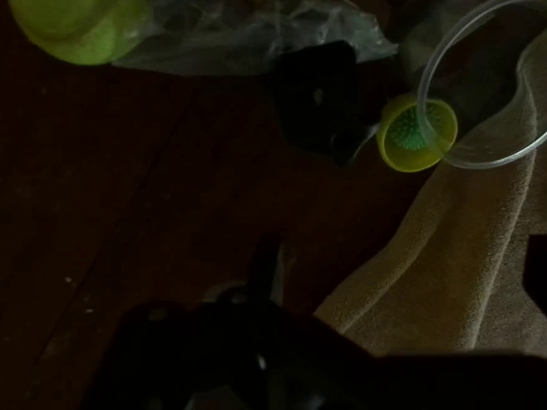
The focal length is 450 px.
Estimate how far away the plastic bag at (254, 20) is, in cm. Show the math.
Real size ≈ 12.0 cm
Endpoints: (147, 20), (375, 20)
Size in pixels = 375 − 147 = 228 px
Distance from the camera = focal length × real size ÷ size in pixels = 450 × 12.0 ÷ 228 = 23.7 cm
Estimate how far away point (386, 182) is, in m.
0.387
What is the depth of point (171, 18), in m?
0.228
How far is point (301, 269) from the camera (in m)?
0.423
